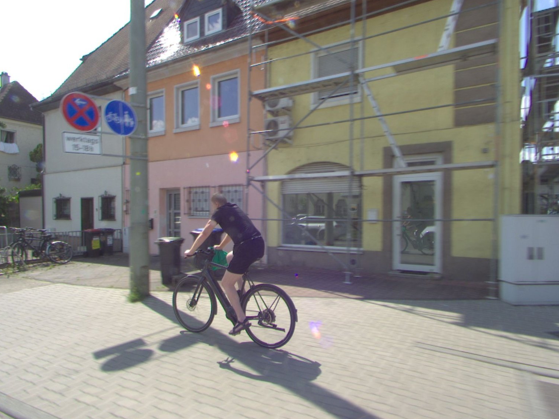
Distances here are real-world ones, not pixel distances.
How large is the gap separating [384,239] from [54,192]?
575 inches

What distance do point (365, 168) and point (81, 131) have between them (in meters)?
6.05

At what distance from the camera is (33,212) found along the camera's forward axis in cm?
1756

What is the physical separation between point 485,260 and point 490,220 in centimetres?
150

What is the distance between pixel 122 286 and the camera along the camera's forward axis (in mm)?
7348

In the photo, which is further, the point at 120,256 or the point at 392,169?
the point at 120,256

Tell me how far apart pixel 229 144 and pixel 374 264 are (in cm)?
546

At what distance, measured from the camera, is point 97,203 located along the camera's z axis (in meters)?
14.3

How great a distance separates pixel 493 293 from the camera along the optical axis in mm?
6420

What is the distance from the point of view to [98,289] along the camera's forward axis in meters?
7.12

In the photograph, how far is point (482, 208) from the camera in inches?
297

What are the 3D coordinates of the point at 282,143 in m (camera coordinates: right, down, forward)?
(0.09, -1.71, 9.78)

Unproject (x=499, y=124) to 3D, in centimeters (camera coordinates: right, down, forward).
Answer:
(371, -137, 629)

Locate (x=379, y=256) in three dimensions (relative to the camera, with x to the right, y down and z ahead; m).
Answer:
(2.36, 1.06, 8.59)

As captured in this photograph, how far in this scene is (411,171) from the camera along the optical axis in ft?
23.4

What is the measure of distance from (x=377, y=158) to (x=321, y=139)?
5.13 feet

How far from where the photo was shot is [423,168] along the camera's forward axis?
8350 mm

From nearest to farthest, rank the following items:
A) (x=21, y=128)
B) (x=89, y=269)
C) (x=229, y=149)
(x=89, y=269)
(x=229, y=149)
(x=21, y=128)

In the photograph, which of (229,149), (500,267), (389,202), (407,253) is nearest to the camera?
(500,267)

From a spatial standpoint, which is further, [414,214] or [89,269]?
[414,214]

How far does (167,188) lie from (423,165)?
8.35m

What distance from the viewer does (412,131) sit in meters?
8.32

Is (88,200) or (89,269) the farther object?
(88,200)
